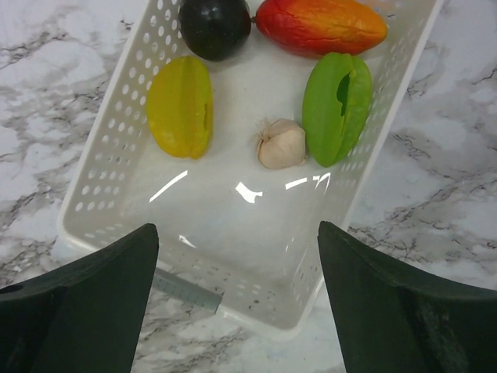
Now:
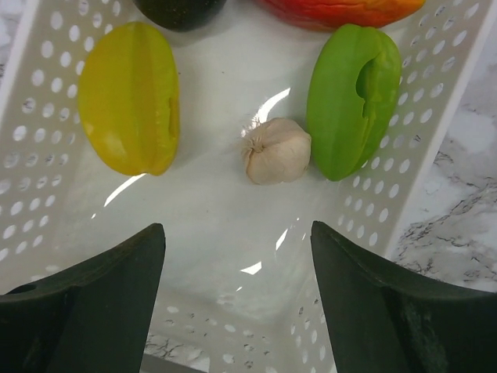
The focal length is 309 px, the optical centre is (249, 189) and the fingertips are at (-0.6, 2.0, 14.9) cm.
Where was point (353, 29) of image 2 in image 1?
[334, 55]
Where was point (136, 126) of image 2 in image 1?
[183, 122]
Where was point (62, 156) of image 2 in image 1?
[131, 145]
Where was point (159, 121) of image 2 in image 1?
[197, 119]
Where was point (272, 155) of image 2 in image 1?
[275, 143]
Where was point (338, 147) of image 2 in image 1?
[325, 140]
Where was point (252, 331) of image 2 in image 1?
[261, 289]
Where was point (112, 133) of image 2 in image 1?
[166, 127]
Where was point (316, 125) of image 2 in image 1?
[309, 124]
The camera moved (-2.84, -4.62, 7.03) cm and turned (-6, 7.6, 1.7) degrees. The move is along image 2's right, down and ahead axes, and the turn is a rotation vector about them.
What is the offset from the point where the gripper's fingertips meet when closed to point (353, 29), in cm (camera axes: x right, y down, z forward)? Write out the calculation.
In image 1: (334, 55)
Lens distortion: small
Without the rotation = (334, 55) rotated by (6, -7.6, -1.7) degrees = (290, 17)
Shift in x = 290 - 353 = -63 px
Pixels from centre = 290 - 249 = 41 px
Depth = (focal length * move right - pixels from centre * move ahead) / shift = (309 * (-2.84) - 41 * 7.03) / (-63) = (-877.56 - 288.23) / (-63) = -1165.79 / (-63) = 18.5 cm
Right of the camera: about 6.4 cm
Down from the camera: about -9.7 cm
Offset = (right, down, depth) - fingertips = (6.4, -9.7, 18.5) - (-0.6, 2.0, 14.9) = (7.0, -11.7, 3.6) cm
Between the fingers? no
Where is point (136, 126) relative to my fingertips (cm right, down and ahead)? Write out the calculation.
In image 1: (183, 122)
Lens distortion: small
Without the rotation = (183, 122) rotated by (6, -7.6, -1.7) degrees = (133, 87)
Shift in y = 87 - 126 = -39 px
Pixels from centre = 87 - 189 = -102 px
Depth = (focal length * move down - pixels from centre * move ahead) / shift = (309 * (-4.62) - (-102) * 7.03) / (-39) = (-1427.58 - (-717.06)) / (-39) = -710.52 / (-39) = 18.2 cm
Right of the camera = (x - centre x) * depth / focal length = (136 - 249) * 18.2 / 309 = -6.7 cm
Down from the camera = (y - centre y) * depth / focal length = (126 - 189) * 18.2 / 309 = -3.7 cm
Offset = (right, down, depth) - fingertips = (-6.7, -3.7, 18.2) - (-0.6, 2.0, 14.9) = (-6.1, -5.7, 3.3) cm
Between the fingers? no
